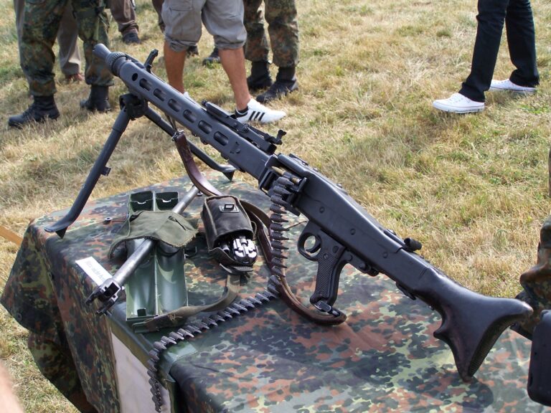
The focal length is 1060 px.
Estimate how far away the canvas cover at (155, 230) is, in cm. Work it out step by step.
Opposite edges: (110, 244), (197, 231)
Physical size across the line of sight ≈ 17.9 cm
Size in pixels = √((197 - 110)² + (244 - 231)²) = 88 px
Distance from the camera = focal length · physical size / size in pixels = 1060 · 17.9 / 88 = 215.6 cm
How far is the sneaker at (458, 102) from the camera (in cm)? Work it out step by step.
Opposite edges: (433, 101), (484, 108)
Physical size across the line of sight ≈ 28.1 cm
Size in pixels = √((484 - 433)² + (108 - 101)²) = 51 px
Distance from the camera = focal length · physical size / size in pixels = 1060 · 28.1 / 51 = 584.0 cm
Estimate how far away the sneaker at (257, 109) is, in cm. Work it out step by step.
Opposite edges: (234, 113), (286, 115)
Physical size across the line of sight ≈ 27.4 cm
Size in pixels = √((286 - 234)² + (115 - 113)²) = 52 px
Distance from the camera = focal length · physical size / size in pixels = 1060 · 27.4 / 52 = 558.5 cm
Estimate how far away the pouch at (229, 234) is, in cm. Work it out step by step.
Opposite edges: (221, 195), (237, 274)
Physical size across the line of sight ≈ 16.8 cm
Size in pixels = √((237 - 221)² + (274 - 195)²) = 81 px
Distance from the camera = focal length · physical size / size in pixels = 1060 · 16.8 / 81 = 219.9 cm
